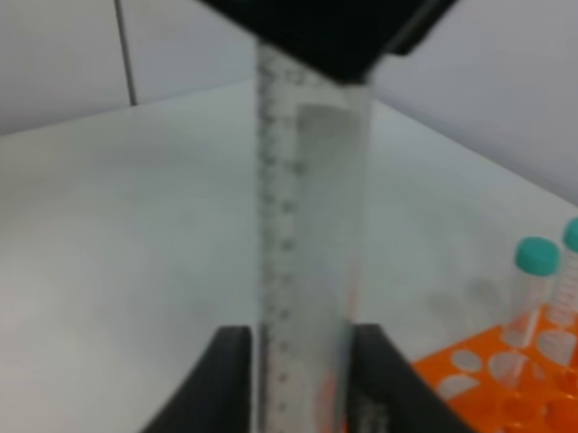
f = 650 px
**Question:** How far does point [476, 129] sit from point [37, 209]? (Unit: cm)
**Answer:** approximately 42.3 centimeters

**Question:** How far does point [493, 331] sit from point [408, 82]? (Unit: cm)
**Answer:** approximately 37.2 centimeters

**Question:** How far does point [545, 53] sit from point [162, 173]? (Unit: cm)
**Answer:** approximately 35.2 centimeters

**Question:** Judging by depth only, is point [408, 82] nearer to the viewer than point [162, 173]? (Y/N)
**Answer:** N

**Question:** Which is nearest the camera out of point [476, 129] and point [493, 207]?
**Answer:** point [493, 207]

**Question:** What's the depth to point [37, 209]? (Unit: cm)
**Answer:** approximately 53.5 centimeters

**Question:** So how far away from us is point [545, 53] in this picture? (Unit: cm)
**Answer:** approximately 56.6 centimeters

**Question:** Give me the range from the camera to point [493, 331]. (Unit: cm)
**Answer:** approximately 41.6 centimeters

